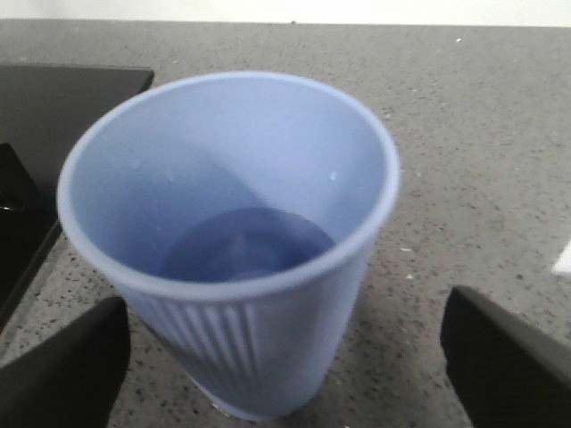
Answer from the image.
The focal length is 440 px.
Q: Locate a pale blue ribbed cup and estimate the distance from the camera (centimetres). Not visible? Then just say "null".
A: column 242, row 259, 16.6 centimeters
